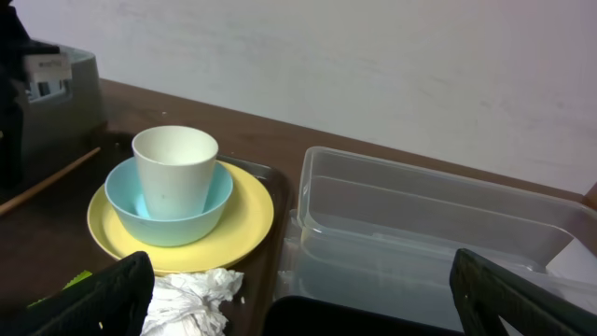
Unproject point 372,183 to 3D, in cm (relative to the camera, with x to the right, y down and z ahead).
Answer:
(8.5, 1.8, 33.3)

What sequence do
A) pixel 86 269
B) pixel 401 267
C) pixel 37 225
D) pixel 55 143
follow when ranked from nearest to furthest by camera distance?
pixel 401 267, pixel 86 269, pixel 37 225, pixel 55 143

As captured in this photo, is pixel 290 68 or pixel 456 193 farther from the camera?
pixel 290 68

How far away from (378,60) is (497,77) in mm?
209

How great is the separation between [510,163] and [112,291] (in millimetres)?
706

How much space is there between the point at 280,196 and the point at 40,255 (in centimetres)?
24.4

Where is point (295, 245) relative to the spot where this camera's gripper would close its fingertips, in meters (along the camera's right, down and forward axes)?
(0.000, 0.048, 0.223)

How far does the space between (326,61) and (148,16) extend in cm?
33.5

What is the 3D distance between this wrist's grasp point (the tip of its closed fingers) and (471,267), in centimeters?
5.0

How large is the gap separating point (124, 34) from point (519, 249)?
72.3cm

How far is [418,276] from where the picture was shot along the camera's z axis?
228 mm

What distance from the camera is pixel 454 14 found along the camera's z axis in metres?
0.486

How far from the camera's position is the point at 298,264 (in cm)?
24.9

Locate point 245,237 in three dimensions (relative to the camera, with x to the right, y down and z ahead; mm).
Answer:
(-51, 72, 306)

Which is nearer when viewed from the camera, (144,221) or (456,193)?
(144,221)

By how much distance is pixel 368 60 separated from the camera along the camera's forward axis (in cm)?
53.7

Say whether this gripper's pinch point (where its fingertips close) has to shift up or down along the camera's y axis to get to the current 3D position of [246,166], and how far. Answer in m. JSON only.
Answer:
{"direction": "up", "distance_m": 0.035}

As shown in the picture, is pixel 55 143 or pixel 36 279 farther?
pixel 55 143

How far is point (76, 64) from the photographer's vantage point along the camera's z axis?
1.303 feet

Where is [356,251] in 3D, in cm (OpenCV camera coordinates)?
(4.4, 6.2, 22.0)

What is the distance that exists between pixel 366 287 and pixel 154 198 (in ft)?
0.681

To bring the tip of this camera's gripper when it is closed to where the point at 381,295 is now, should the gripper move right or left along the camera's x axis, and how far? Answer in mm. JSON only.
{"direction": "right", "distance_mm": 70}

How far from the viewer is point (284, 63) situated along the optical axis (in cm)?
55.8

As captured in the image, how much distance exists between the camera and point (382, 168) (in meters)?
0.321

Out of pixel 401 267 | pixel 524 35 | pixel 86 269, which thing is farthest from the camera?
pixel 524 35

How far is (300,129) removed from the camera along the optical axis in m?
0.601

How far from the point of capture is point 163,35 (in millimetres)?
561
